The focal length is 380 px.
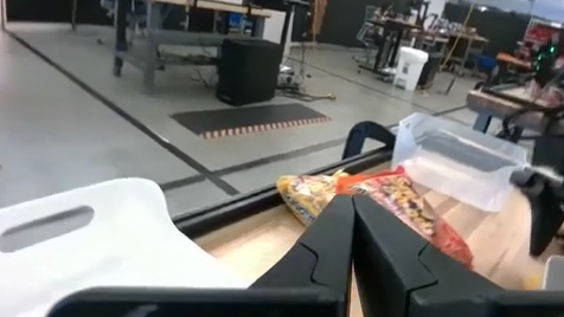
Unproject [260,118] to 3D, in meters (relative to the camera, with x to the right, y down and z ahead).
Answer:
(-0.193, -0.371, 3.606)

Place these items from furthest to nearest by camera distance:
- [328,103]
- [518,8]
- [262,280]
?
[518,8]
[328,103]
[262,280]

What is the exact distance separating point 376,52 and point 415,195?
639.1cm

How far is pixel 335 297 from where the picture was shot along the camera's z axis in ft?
0.116

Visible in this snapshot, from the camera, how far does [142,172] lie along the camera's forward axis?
2319 mm

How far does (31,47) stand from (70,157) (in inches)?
105.44

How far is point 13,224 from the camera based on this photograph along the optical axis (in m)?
0.252

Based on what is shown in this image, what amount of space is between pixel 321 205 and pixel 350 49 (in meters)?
6.235

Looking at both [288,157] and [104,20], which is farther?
[104,20]

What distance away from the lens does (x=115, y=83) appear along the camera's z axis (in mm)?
3708

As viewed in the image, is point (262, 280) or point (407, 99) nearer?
point (262, 280)

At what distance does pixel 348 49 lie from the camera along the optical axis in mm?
6273

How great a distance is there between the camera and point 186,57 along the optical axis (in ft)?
13.427

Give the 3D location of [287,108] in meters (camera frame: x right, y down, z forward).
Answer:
(0.066, -0.530, 4.038)

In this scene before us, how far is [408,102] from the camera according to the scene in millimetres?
5179

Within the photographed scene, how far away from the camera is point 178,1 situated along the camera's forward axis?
10.430 ft

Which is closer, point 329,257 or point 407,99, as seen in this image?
point 329,257

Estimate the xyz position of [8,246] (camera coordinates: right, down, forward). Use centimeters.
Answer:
(-17.2, 5.6, 26.2)

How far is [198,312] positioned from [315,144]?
10.611ft

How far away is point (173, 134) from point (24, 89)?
4.174 feet

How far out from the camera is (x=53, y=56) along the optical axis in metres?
4.109

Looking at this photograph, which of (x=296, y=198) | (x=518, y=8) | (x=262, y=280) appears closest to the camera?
(x=262, y=280)

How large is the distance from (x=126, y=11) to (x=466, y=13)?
15.229ft
